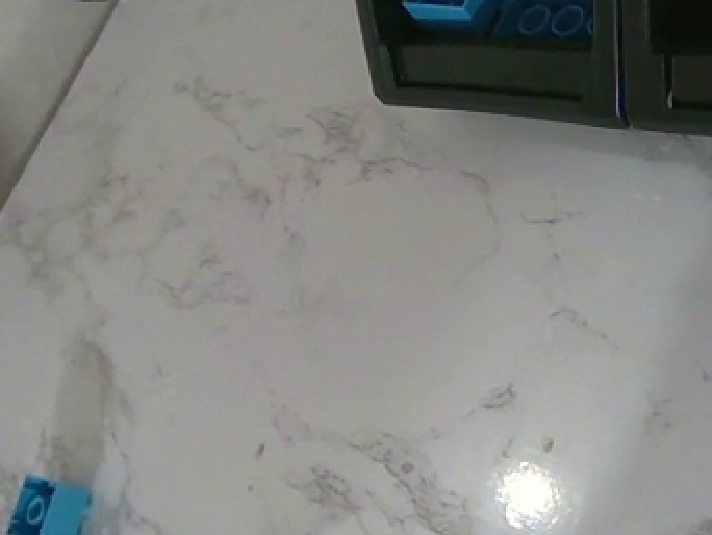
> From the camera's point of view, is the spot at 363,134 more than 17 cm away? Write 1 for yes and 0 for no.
1
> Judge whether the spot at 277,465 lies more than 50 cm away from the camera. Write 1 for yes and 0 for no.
0
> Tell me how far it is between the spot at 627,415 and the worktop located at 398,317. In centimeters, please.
10.7 cm
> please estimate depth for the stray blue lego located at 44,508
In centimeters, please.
39.7 cm
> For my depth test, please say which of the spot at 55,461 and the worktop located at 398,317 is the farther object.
the spot at 55,461
